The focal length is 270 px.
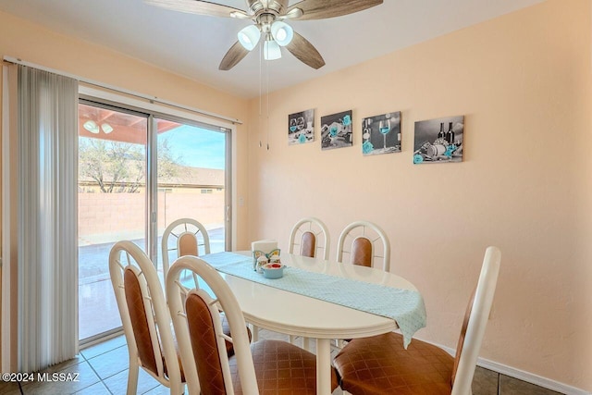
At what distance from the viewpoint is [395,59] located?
7.38ft

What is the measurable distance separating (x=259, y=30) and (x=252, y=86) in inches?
60.0

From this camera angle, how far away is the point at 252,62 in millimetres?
2434

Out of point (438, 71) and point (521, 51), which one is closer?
point (521, 51)

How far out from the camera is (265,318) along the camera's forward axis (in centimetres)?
102

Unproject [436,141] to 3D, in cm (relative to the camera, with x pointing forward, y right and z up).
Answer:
(203, 103, 42)

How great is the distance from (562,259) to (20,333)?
3347 millimetres

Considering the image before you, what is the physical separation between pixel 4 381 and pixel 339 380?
2.09 m

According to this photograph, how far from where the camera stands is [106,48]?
7.09 feet

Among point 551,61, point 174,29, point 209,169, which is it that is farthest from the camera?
point 209,169

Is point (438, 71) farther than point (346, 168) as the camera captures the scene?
No

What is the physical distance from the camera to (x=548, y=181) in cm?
165

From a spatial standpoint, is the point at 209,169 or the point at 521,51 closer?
the point at 521,51

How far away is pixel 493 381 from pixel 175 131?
3217 millimetres

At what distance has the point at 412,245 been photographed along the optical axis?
85.5 inches

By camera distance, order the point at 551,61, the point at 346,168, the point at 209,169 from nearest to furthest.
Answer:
the point at 551,61
the point at 346,168
the point at 209,169

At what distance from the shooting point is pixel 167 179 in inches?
106

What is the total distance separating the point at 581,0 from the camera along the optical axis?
1.56m

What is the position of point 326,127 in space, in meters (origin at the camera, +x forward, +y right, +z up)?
(2.65, 0.29, 0.68)

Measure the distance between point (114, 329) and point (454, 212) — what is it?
9.43 ft

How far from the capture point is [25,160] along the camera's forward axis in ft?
5.73

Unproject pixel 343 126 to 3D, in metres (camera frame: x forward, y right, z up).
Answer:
(2.53, 0.44, 0.66)

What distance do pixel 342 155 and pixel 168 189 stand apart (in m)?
1.72
